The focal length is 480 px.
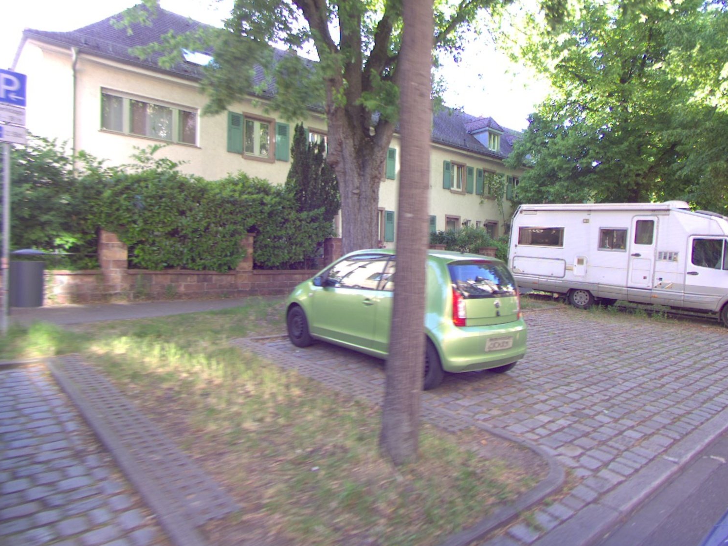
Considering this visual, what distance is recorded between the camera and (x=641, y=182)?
70.8ft

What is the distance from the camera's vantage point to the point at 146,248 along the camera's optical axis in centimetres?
1110

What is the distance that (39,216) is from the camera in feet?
30.9

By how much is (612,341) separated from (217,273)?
8957 millimetres

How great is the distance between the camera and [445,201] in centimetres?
2429

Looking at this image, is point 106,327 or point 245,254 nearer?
point 106,327

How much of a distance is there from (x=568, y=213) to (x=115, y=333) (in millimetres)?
12419

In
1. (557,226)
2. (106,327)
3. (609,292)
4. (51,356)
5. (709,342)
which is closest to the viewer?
(51,356)

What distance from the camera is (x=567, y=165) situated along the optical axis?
65.6 ft

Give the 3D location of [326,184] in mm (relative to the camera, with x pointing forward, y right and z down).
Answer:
(14139, -1113, -2499)

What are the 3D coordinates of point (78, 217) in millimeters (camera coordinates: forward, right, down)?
(10199, -6101, -1138)

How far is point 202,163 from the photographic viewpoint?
1600 cm

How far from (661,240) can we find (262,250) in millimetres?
10260

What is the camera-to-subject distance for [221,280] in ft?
40.4

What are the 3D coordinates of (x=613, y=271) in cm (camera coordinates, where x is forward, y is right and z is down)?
(1304, 669, -5)

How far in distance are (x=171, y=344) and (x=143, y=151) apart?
301 inches

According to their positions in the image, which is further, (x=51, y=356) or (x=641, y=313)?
(x=641, y=313)

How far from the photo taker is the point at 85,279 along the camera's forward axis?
1028cm

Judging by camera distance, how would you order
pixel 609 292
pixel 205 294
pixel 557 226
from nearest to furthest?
pixel 205 294 < pixel 609 292 < pixel 557 226

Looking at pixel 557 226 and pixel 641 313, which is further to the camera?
pixel 557 226

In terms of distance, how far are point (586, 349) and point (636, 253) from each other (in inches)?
247

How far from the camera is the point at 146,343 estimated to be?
6.01 meters

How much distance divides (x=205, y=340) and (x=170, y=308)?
12.0 feet
